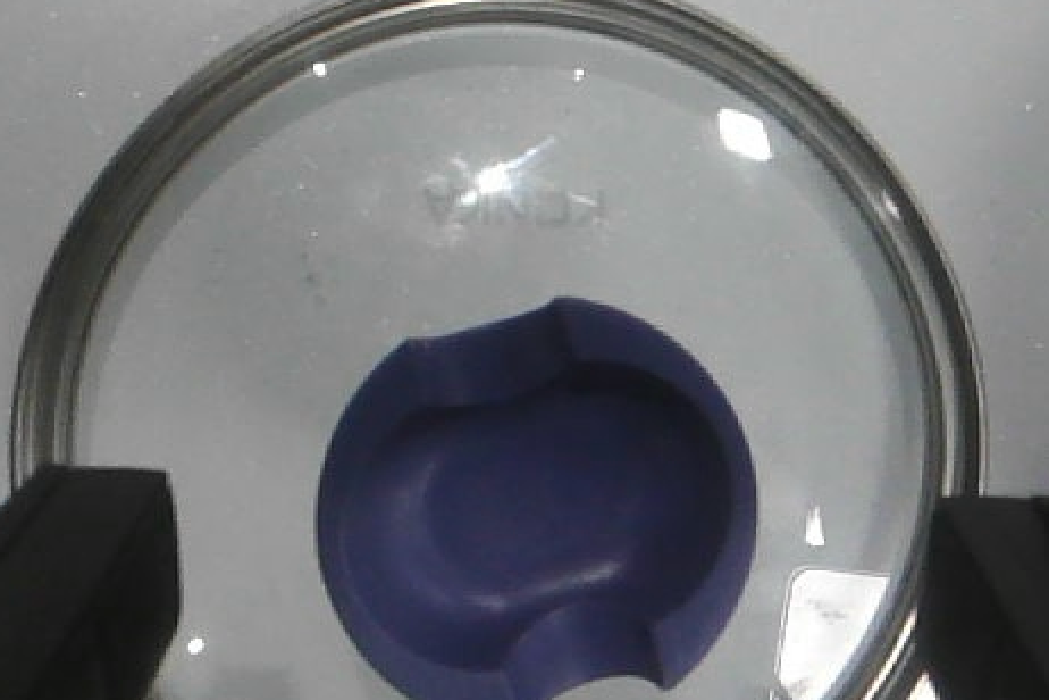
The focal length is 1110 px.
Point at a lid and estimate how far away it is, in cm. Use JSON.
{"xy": [500, 423], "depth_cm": 16.0}
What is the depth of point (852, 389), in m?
0.219
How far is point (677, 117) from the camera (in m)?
0.215
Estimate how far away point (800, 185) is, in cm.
21.8
